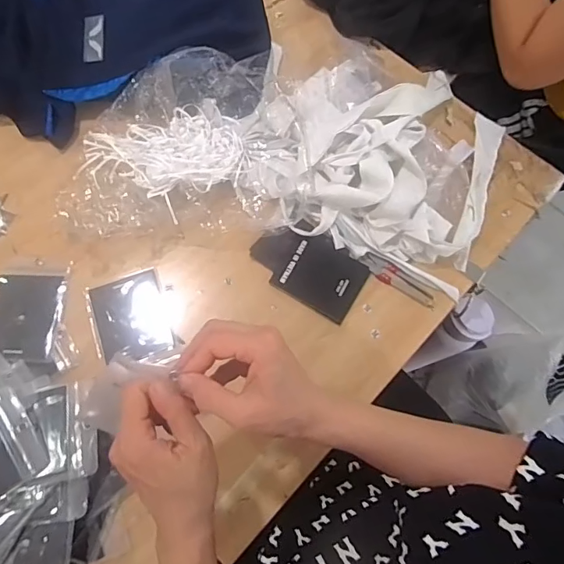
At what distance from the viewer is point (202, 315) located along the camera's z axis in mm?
550

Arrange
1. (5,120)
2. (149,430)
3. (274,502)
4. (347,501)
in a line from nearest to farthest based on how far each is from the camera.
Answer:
(149,430), (347,501), (274,502), (5,120)

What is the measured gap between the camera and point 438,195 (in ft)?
1.907

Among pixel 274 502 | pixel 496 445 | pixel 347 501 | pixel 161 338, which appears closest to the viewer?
pixel 496 445

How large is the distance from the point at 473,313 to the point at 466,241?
135mm

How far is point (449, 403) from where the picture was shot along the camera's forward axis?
46.53 inches

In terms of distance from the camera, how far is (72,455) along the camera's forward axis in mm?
435

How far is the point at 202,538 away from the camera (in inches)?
13.39

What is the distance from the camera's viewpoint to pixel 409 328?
561 millimetres

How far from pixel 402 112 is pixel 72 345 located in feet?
1.633

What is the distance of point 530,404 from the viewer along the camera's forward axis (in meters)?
1.005

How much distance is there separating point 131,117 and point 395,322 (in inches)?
16.17

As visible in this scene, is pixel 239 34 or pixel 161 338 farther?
pixel 239 34

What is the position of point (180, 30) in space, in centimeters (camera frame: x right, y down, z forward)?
(-13.6, -33.8, 59.7)

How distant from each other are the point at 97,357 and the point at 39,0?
0.446m

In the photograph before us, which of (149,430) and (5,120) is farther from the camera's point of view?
(5,120)

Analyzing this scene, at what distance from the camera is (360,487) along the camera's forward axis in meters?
0.461

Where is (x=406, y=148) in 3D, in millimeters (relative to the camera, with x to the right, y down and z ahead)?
(153, -166, 570)

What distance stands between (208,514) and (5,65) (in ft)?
1.896

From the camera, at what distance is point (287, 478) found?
50.1 cm

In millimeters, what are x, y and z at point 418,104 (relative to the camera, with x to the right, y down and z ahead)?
(179, -235, 602)

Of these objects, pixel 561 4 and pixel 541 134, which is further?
pixel 541 134

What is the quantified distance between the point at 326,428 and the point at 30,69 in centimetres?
55.2
